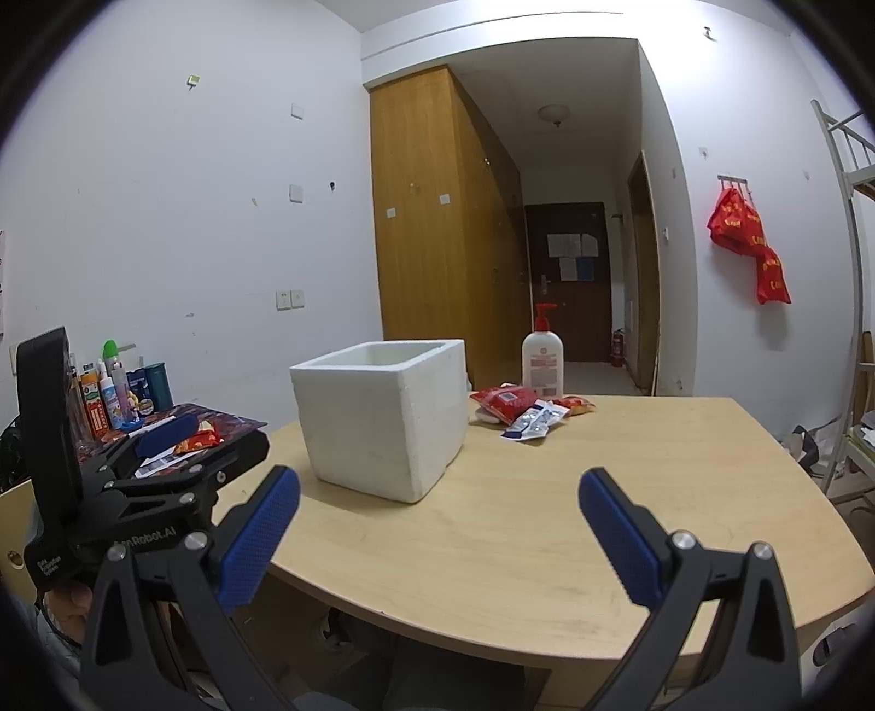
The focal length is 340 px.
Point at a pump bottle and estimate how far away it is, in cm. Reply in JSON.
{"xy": [543, 358], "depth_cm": 61.8}
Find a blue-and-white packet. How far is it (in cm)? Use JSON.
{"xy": [534, 420], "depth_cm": 52.4}
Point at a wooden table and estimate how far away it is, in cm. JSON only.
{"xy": [683, 492], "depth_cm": 30.2}
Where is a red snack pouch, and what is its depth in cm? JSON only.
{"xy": [500, 397], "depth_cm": 56.6}
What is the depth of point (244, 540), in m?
0.069
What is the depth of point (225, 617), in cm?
4.3
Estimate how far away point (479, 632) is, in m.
0.191
